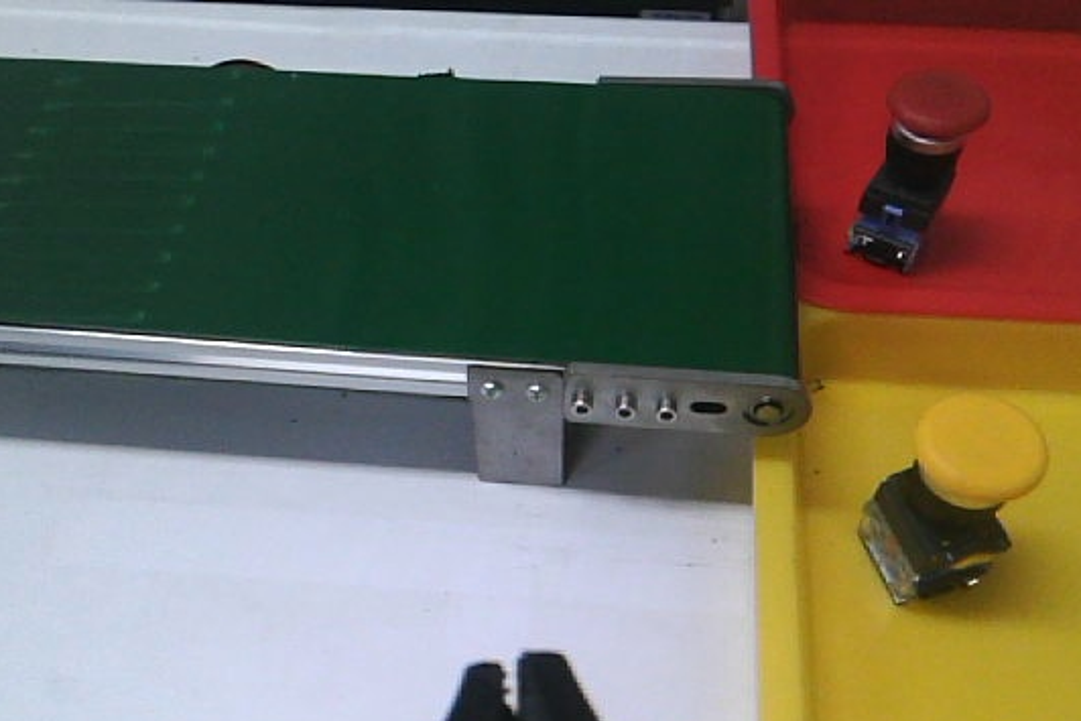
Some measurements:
Question: In the image, does the red button seen at (x=933, y=102) appear up or down from the red tray seen at (x=1047, y=232)?
a. up
b. down
Answer: a.

Question: To reach the yellow button seen at (x=980, y=447), which vertical direction in the picture must the red button seen at (x=933, y=102) travel?
a. down
b. up
Answer: a.

Question: Which way, right or left, should the yellow button seen at (x=980, y=447) be shifted to be centred horizontally in the image?
a. right
b. left
Answer: b.

Question: Is the width of the yellow button seen at (x=980, y=447) shorter than 8 cm?
a. No
b. Yes
Answer: b.

Question: does moving the yellow button seen at (x=980, y=447) to the red tray seen at (x=1047, y=232) mean bringing it closer to the camera or farther from the camera?
a. closer
b. farther
Answer: b.

